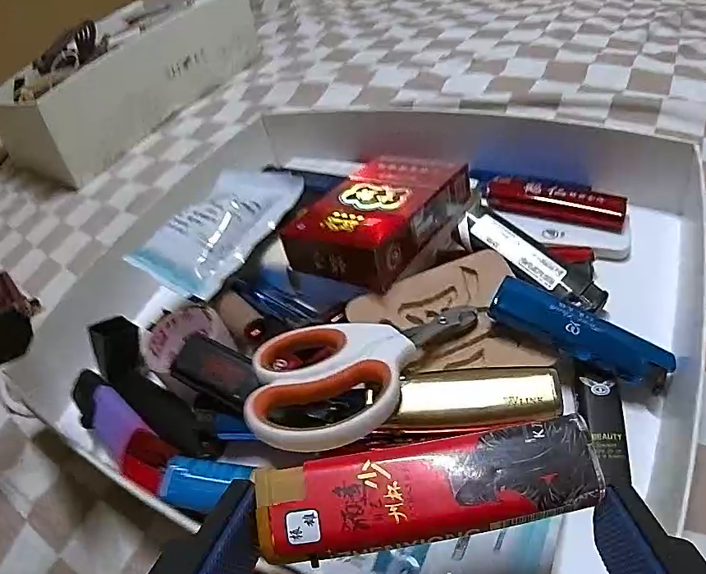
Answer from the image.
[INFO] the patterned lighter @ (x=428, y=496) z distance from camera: 0.10m
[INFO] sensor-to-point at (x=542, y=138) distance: 0.28m
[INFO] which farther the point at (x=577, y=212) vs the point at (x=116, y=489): The point at (x=577, y=212)
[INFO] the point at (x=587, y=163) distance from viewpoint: 0.27m
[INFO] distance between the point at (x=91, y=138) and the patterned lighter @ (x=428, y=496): 0.53m
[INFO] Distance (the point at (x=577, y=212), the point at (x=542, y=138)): 0.06m
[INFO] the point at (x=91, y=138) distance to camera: 0.48m
